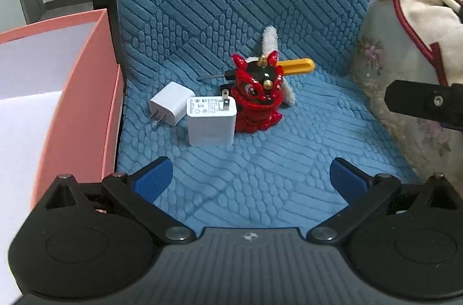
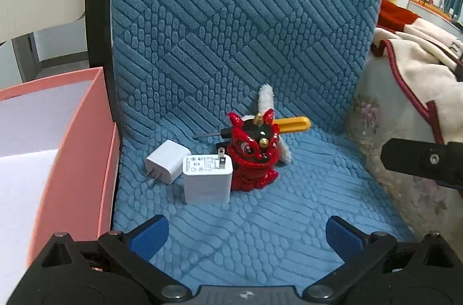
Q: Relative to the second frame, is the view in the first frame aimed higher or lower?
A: Lower.
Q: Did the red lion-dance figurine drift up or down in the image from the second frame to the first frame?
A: Up.
